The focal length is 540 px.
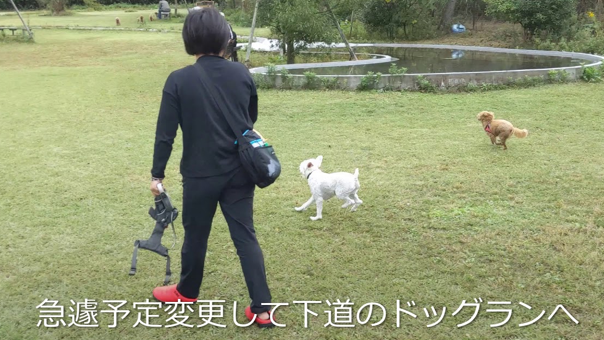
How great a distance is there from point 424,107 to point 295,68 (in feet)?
12.9

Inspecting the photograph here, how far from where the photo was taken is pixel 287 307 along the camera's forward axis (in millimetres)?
3207

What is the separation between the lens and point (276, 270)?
11.9 ft

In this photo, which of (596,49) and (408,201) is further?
(596,49)

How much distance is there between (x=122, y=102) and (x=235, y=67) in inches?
277

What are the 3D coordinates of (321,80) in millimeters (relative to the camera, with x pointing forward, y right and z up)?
(9812, 352, 1627)

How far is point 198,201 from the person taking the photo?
108 inches

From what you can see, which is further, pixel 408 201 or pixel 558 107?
pixel 558 107

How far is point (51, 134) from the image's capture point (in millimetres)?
7263

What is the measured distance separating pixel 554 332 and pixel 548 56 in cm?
1172

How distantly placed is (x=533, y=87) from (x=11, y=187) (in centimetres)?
826

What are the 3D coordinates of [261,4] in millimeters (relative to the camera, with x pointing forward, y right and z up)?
(12282, -918, 3761)

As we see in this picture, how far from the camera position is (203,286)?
3.45 metres

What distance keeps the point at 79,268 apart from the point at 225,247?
995 mm

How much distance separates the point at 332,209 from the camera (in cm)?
460

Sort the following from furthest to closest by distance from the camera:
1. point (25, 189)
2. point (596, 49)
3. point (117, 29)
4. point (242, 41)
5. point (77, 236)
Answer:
point (117, 29) > point (242, 41) > point (596, 49) > point (25, 189) > point (77, 236)

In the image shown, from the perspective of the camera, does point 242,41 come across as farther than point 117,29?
No

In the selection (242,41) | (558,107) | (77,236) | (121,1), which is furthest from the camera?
(121,1)

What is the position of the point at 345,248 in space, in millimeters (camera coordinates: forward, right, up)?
(3915, 318, -570)

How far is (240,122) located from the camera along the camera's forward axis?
269cm

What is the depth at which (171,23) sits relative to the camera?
29571mm

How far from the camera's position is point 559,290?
327 centimetres

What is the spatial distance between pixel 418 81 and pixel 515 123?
2.67 metres
